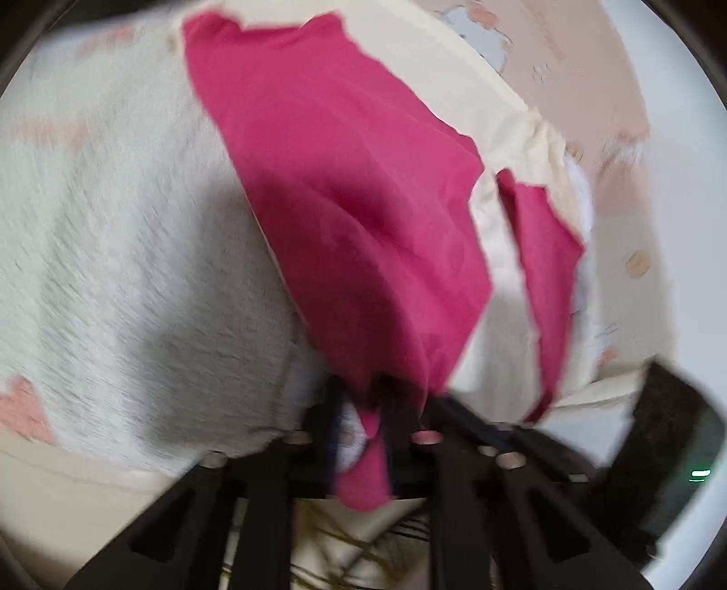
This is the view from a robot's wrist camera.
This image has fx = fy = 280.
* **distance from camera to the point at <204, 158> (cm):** 10.1
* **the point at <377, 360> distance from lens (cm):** 11.6
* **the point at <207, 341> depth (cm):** 9.7
